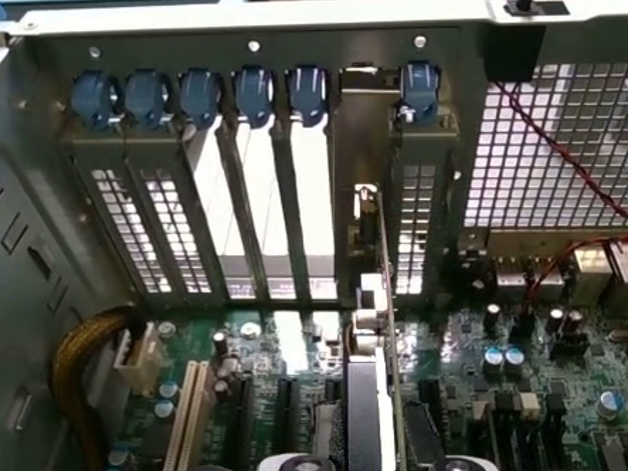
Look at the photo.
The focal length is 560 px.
<question>Who's closer to the camera, the spot at 304,202 or the spot at 443,248? Answer in a sentence.</question>
<answer>The spot at 443,248 is closest.</answer>
<question>closest to cam between the spot at 47,172 and the spot at 625,285? Tell me briefly.</question>
<answer>the spot at 47,172</answer>
<question>Is the spot at 550,267 nearer than 0.2 m to the camera or not? Write 1 for yes and 0 for no.</question>
<answer>0</answer>
<question>How far does the spot at 384,74 lie from the point of view of this shot? Tell me briefly.</question>
<answer>Estimated at 0.198 m.</answer>
<question>i need the depth for the spot at 271,395
Answer in a sentence.</question>
<answer>It's roughly 0.255 m from the lens.</answer>
